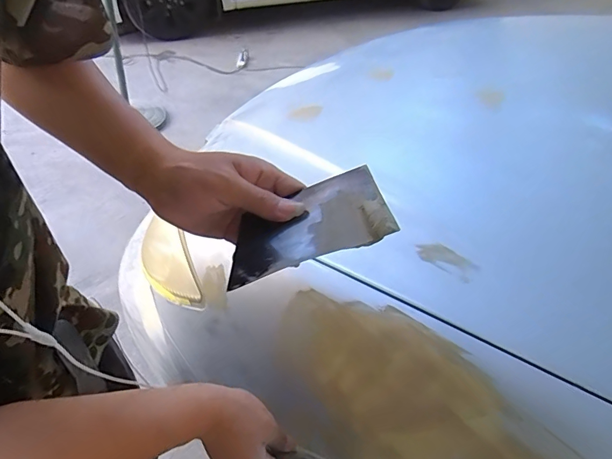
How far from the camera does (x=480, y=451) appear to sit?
376mm

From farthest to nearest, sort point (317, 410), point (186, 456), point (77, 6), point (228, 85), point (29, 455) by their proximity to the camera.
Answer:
point (228, 85)
point (186, 456)
point (317, 410)
point (77, 6)
point (29, 455)

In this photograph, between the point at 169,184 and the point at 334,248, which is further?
the point at 169,184

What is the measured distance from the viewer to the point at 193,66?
263.1cm

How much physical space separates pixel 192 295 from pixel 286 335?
18.6 cm

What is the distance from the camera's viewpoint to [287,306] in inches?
19.77

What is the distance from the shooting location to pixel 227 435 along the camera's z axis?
392 mm

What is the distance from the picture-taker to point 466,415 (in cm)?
38.2

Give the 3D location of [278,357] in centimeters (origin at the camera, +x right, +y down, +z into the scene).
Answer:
(-3.3, 15.4, 50.2)

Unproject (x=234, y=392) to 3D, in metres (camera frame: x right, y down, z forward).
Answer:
(-0.072, 0.164, 0.421)

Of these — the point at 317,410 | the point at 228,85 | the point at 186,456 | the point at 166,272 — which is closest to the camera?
the point at 317,410

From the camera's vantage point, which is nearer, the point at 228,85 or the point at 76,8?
the point at 76,8

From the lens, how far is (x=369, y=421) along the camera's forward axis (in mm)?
432

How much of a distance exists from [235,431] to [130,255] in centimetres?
57.8

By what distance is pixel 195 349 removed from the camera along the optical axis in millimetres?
643

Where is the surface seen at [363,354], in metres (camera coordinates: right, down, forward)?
(0.061, 0.133, 0.443)

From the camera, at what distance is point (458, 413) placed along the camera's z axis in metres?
0.386

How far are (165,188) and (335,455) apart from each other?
34.0 centimetres

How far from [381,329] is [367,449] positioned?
12.5 centimetres

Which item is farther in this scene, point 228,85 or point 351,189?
point 228,85

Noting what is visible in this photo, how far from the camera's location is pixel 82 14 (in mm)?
338

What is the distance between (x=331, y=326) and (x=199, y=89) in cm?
241.1

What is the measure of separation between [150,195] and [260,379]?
0.933 feet
